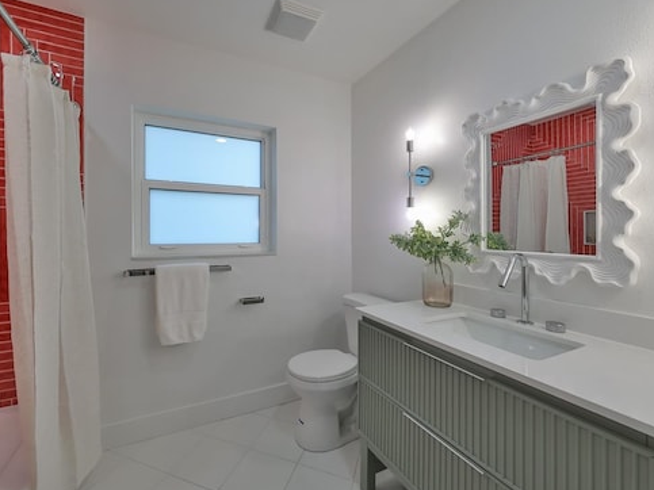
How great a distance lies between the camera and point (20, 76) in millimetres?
987

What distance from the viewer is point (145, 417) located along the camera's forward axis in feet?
5.86

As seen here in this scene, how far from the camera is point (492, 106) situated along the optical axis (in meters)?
1.49

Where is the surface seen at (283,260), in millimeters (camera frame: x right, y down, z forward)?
(-316, 101, 2184)

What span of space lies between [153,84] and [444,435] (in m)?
2.20

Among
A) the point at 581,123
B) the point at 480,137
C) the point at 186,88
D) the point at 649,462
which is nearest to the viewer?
the point at 649,462

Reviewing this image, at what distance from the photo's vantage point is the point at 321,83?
2272 millimetres

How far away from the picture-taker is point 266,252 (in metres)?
2.14

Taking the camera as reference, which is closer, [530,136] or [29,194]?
[29,194]

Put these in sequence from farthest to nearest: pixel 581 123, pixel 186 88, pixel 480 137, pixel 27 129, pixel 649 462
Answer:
pixel 186 88 → pixel 480 137 → pixel 581 123 → pixel 27 129 → pixel 649 462

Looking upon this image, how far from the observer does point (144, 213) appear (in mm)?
1815

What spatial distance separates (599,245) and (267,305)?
1.71 meters

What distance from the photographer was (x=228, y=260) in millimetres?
1996

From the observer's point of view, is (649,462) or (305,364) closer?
(649,462)

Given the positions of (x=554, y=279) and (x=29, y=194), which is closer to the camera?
(x=29, y=194)

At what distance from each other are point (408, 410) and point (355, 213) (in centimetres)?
145

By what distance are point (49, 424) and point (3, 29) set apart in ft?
6.04

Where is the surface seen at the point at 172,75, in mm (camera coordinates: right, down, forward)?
(-934, -1026, 1764)

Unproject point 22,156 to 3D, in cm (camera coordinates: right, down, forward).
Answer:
(-107, -31, 100)

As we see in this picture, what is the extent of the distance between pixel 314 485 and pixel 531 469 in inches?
40.4

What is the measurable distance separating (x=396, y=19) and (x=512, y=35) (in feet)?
2.05

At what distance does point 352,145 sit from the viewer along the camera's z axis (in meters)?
2.42

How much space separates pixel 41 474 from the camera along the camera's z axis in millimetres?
1057
